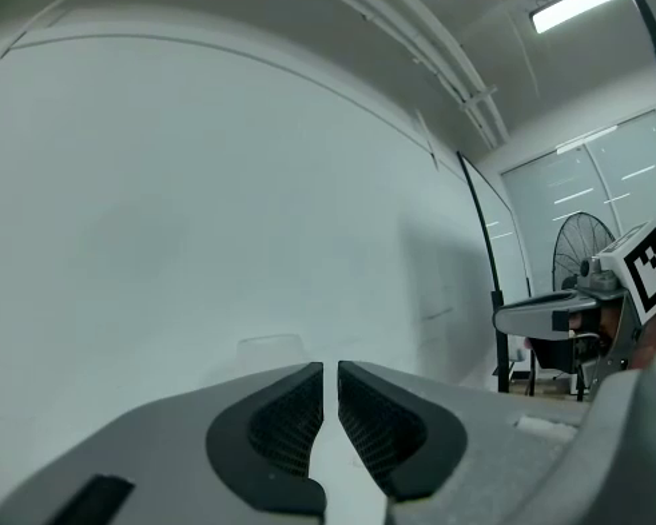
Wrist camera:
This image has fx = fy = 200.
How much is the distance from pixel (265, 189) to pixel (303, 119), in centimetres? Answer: 39.1 cm.
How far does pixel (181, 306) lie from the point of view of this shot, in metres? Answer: 0.369 m.
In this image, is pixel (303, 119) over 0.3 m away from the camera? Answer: Yes.
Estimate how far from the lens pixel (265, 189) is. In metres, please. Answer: 0.538 m.
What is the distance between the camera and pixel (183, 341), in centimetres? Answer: 35.6 cm.
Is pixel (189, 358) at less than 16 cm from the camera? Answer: No.
